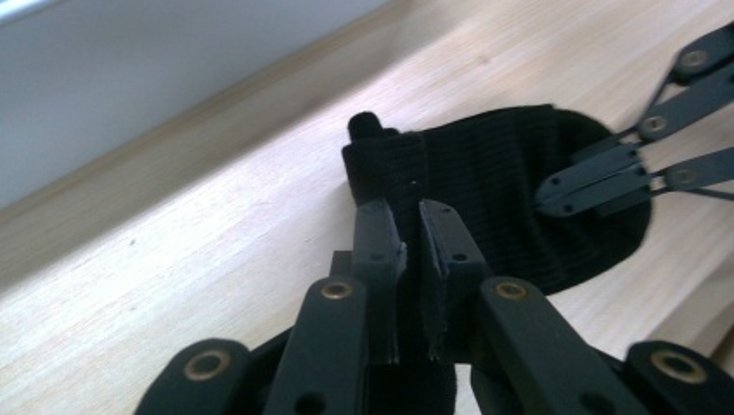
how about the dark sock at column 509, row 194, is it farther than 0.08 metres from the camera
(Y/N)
Y
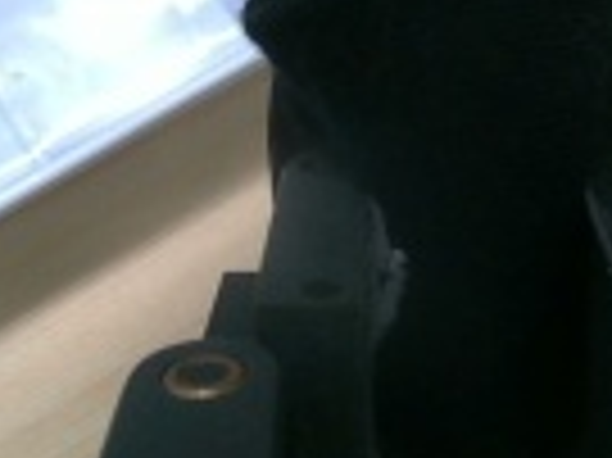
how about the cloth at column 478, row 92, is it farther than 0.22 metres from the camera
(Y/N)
N
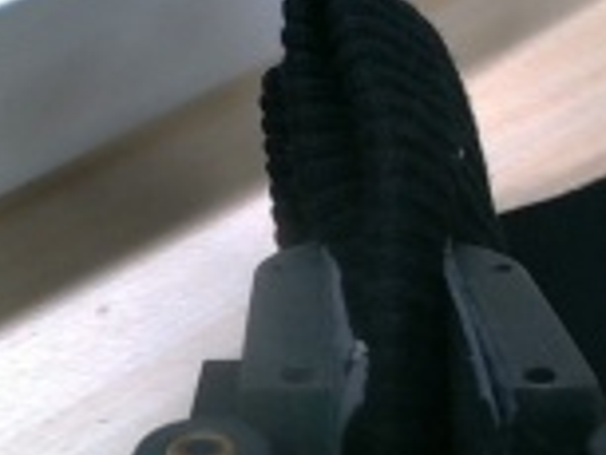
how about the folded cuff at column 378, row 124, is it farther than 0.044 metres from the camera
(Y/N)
Y
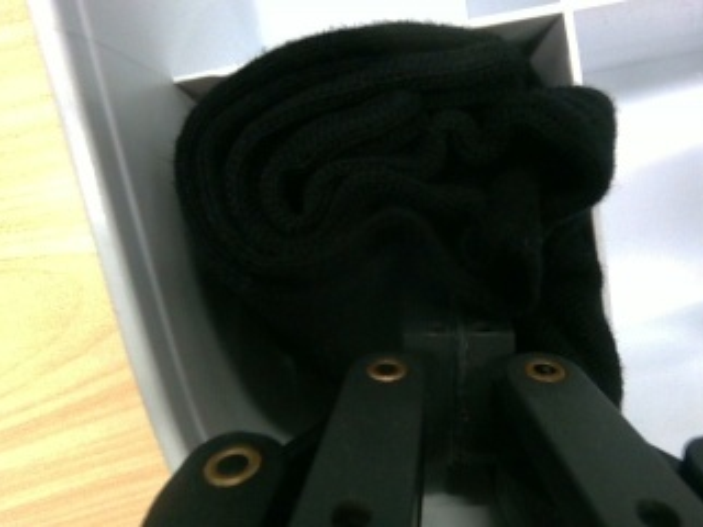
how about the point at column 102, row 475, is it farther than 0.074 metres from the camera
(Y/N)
Y
